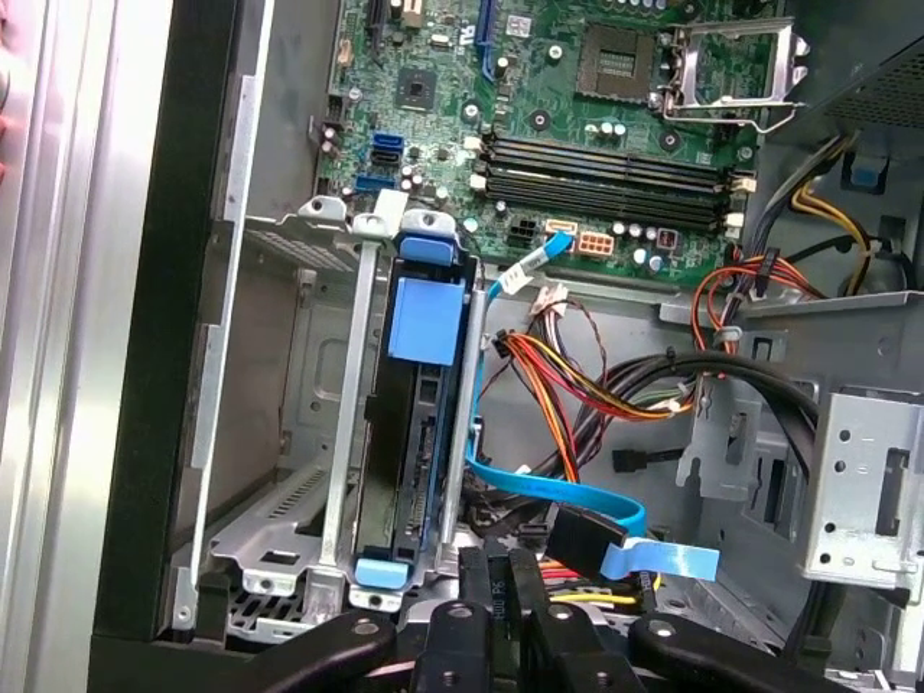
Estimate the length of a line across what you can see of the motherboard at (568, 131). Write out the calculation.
Physical size ≈ 24.1 cm
Edges: (328, 114), (757, 145)
Apparent size = √((757 - 328)² + (145 - 114)²) = 430 px
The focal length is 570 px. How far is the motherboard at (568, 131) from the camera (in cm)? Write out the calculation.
Depth = focal length · physical size / apparent size = 570 · 24.1 / 430 = 31.9 cm
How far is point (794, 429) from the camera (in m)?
0.230
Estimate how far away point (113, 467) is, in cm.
16.6
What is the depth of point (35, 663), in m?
0.345
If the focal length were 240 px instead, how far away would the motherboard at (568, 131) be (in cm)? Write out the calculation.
Depth = focal length · physical size / apparent size = 240 · 24.1 / 430 = 13.5 cm
